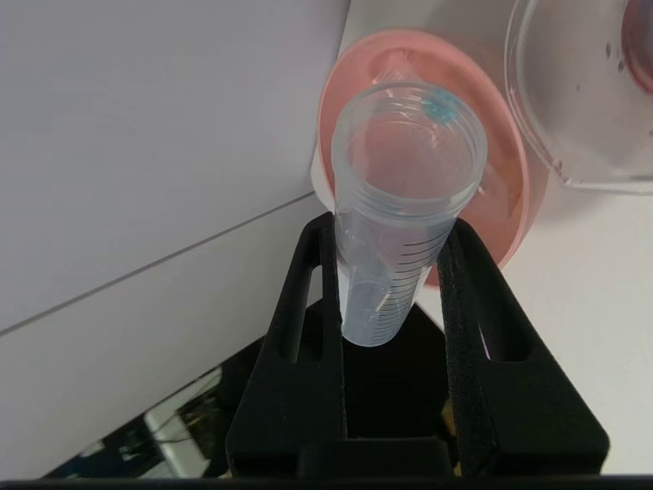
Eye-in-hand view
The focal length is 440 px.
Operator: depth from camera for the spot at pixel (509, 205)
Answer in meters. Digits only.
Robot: 0.258
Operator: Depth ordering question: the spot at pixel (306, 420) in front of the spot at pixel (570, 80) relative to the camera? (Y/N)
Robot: Y
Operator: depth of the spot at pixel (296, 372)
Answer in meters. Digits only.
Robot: 0.079
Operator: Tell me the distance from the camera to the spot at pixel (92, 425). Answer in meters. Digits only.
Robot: 0.539
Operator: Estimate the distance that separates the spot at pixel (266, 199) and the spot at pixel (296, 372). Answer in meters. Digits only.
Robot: 0.373
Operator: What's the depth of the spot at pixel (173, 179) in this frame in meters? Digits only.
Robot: 0.337
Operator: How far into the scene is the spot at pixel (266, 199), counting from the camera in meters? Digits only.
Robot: 0.441
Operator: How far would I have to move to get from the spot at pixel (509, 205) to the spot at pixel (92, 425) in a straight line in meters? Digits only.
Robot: 0.537
